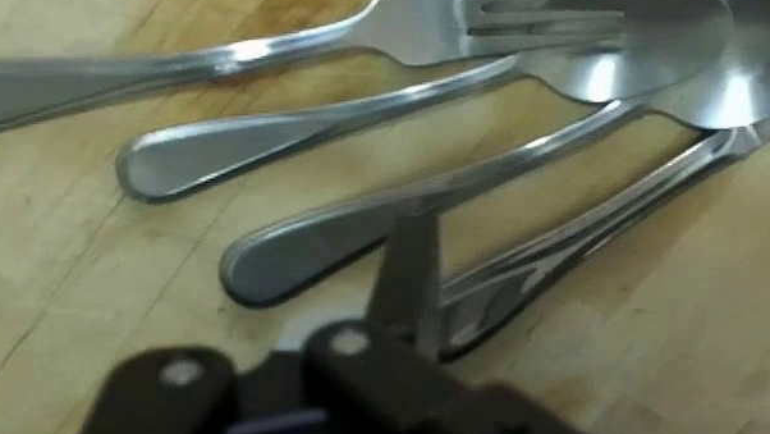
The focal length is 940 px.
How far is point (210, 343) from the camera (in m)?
0.28
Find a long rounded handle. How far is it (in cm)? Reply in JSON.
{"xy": [307, 245], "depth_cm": 26.8}
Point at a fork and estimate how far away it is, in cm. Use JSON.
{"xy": [461, 8], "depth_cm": 24.9}
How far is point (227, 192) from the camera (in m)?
0.26
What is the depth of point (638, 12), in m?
0.25
